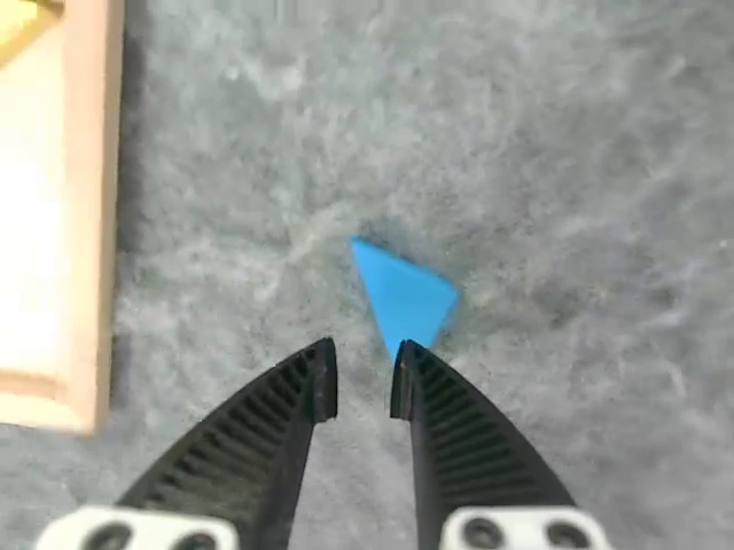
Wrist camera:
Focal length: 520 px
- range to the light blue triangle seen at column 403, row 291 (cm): 14.7
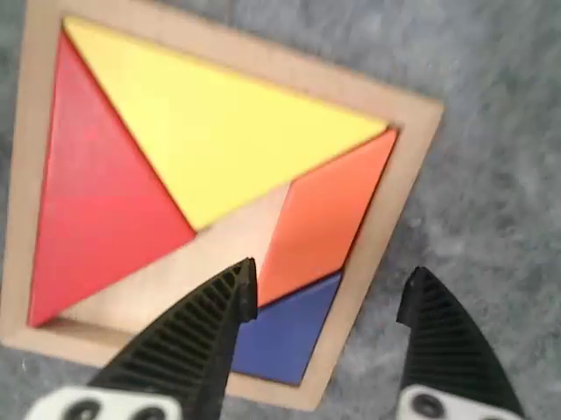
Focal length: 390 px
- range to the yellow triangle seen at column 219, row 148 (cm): 12.3
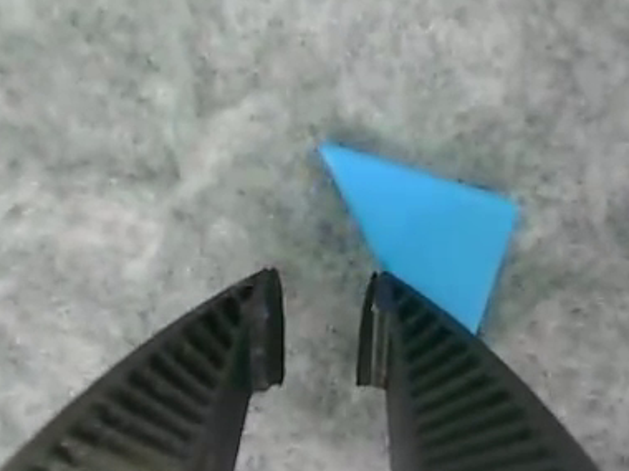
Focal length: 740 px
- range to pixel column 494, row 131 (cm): 12.4
